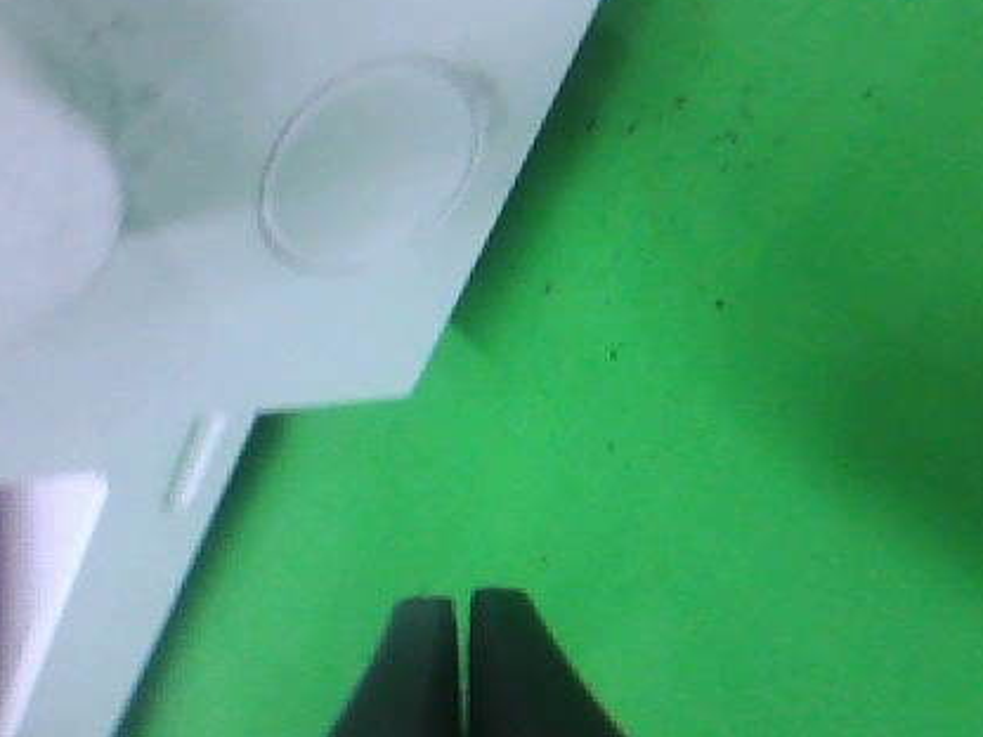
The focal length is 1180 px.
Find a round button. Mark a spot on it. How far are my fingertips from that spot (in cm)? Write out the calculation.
Where the fingertips would meet: pixel (434, 681), depth ~ 12.0 cm
Round button: pixel (372, 164), depth ~ 16.2 cm
Ahead = object depth - fingertip depth = 16.2 - 12.0 = 4.2 cm
Right of the fingertips ~ -0.9 cm
Down from the fingertips ~ -6.0 cm
Distance = sqrt(ahead**2 + right**2 + down**2) = sqrt(4.2**2 + (-0.9)**2 + (-6.0)**2) = 7.4 cm
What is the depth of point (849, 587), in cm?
16.1
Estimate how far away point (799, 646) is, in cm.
16.7
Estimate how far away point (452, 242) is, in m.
0.182
